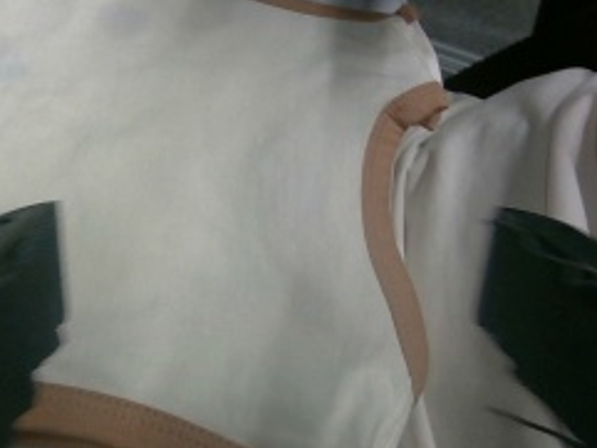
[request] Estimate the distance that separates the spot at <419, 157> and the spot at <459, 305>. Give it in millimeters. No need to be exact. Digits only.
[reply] 85
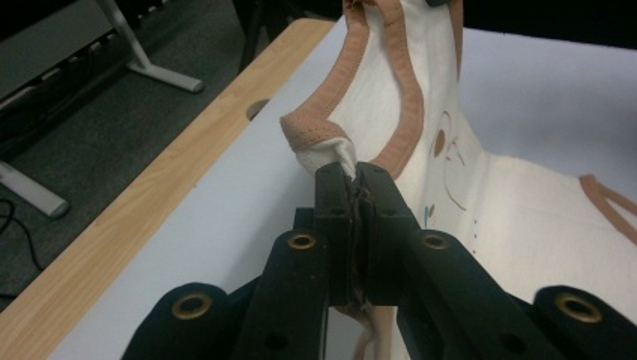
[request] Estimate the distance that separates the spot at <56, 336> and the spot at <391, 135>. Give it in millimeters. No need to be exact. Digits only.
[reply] 352
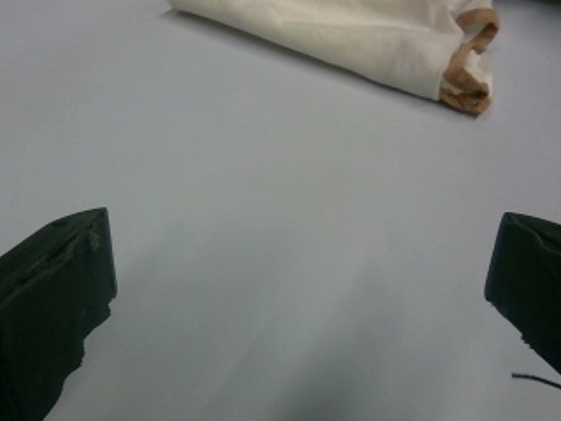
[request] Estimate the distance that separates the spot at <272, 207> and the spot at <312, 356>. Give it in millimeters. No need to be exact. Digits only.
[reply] 71
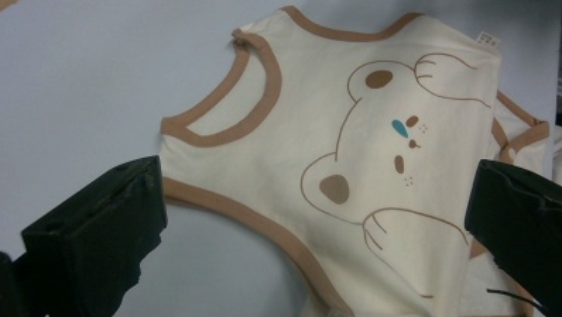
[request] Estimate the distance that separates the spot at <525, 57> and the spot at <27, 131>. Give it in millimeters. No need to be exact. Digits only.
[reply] 433
